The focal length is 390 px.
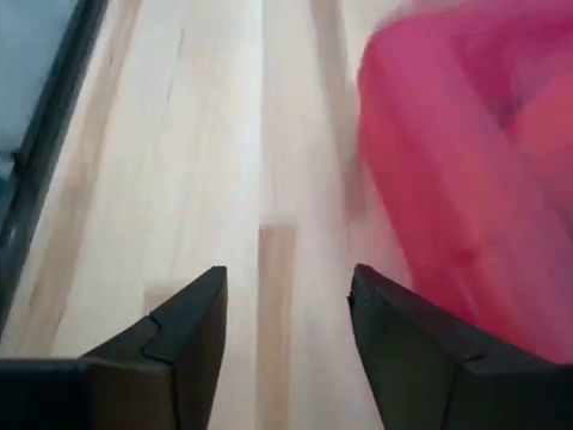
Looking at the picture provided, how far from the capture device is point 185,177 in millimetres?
174

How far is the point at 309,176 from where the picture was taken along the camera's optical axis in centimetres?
17.1

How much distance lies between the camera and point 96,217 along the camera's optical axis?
0.549ft

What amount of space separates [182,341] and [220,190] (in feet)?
0.37

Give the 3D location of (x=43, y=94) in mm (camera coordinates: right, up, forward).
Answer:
(-136, 67, 205)

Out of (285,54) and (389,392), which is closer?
(389,392)

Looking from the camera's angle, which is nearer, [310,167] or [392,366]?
[392,366]

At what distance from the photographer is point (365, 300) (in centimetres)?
9.4

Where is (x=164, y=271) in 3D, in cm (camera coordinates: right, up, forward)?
(-5.0, -2.3, 15.4)

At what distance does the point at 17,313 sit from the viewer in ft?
0.49

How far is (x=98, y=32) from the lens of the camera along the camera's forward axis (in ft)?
0.74

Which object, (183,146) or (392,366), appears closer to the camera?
(392,366)

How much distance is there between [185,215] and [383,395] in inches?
4.30

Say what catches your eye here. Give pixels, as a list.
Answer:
- case (488,179)

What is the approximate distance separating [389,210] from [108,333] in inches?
4.71

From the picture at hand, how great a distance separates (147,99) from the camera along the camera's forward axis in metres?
0.20

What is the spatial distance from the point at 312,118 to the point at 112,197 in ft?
0.33

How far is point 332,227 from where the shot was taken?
159 millimetres
